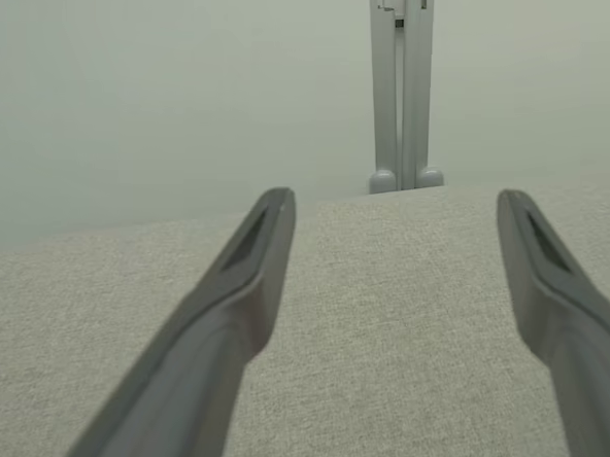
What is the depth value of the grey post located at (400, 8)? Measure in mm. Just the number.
605
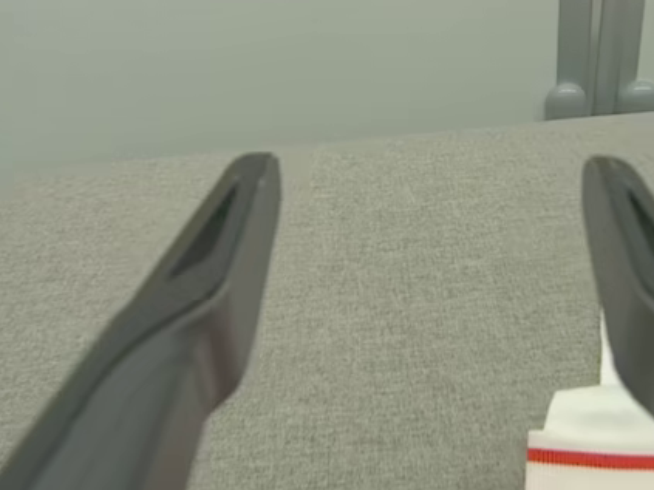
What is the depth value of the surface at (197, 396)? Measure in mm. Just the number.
81
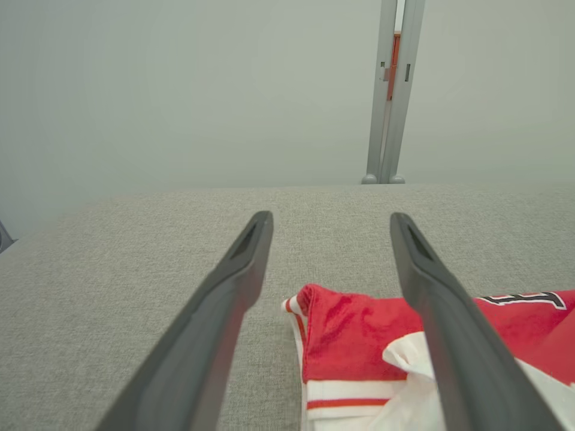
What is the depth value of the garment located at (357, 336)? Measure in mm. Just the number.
196
